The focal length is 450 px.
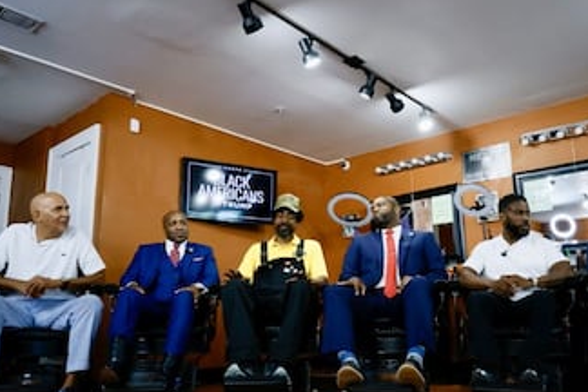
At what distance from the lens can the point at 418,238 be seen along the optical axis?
3.20 m

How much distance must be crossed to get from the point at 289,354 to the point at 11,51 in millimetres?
3580

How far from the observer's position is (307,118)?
18.3 ft

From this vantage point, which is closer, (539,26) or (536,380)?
(536,380)

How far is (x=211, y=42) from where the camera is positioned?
13.1 feet

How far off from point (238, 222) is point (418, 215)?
2.31 m

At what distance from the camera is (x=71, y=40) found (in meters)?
4.06

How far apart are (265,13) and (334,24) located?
55cm

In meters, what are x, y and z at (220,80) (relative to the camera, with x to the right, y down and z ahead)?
(-0.70, -1.13, 4.67)

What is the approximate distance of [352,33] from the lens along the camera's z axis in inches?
151

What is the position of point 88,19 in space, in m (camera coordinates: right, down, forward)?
(-1.57, -1.35, 3.76)

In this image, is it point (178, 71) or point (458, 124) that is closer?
point (178, 71)

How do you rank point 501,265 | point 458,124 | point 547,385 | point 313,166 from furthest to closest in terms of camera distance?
point 313,166, point 458,124, point 501,265, point 547,385

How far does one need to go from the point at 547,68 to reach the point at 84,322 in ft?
14.4

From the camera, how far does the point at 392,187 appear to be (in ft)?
20.2

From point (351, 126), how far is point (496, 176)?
1.85m

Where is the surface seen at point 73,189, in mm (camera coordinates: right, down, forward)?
(-2349, -47, 5141)

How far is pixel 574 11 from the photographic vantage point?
342cm

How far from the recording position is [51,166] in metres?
5.65

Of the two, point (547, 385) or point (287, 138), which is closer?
point (547, 385)

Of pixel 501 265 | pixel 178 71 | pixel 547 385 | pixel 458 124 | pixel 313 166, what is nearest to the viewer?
pixel 547 385

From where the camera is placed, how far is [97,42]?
407cm

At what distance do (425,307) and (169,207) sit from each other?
332 cm
